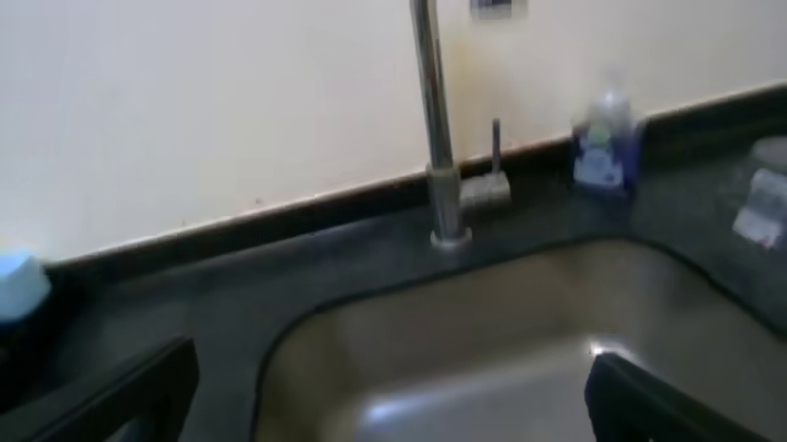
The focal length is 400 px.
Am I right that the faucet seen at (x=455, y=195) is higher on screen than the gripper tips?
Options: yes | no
yes
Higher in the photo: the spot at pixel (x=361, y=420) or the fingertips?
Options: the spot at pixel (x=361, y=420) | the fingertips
the fingertips
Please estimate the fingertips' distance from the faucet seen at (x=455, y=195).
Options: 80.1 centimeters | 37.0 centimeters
37.0 centimeters
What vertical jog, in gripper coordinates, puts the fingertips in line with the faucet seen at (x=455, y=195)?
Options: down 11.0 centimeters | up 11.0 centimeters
down 11.0 centimeters
